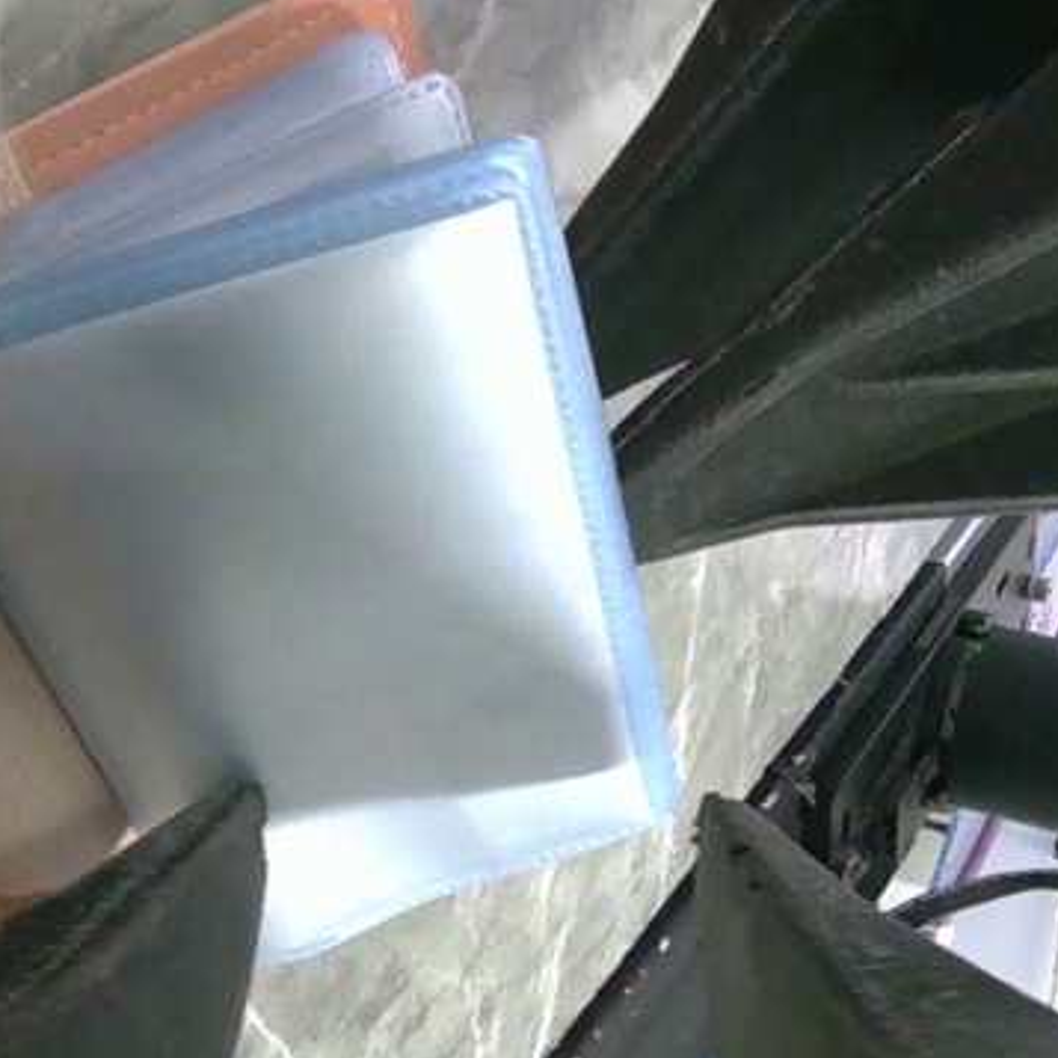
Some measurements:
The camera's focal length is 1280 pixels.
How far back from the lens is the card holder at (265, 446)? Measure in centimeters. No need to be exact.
Roughly 12 cm
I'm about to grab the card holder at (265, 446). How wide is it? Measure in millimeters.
Roughly 64 mm
